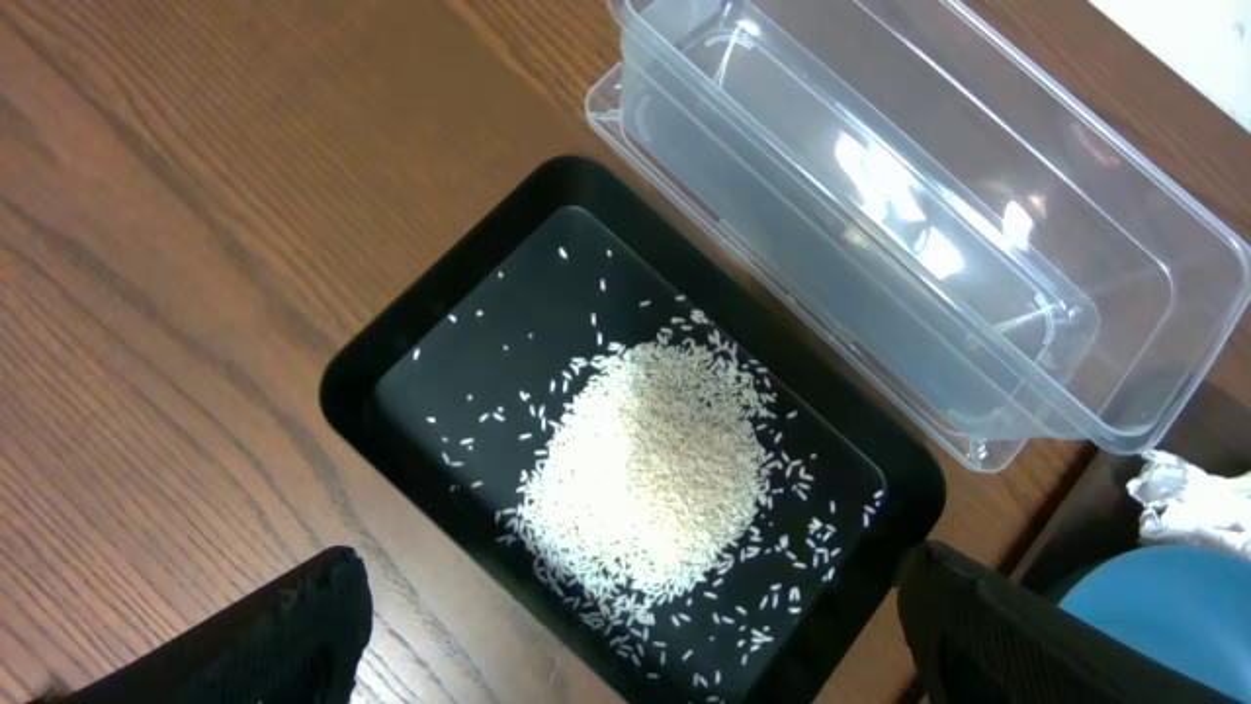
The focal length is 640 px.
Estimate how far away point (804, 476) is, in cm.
35.0
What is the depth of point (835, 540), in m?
0.344
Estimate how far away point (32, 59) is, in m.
0.354
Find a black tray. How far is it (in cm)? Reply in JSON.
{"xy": [522, 272], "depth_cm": 35.7}
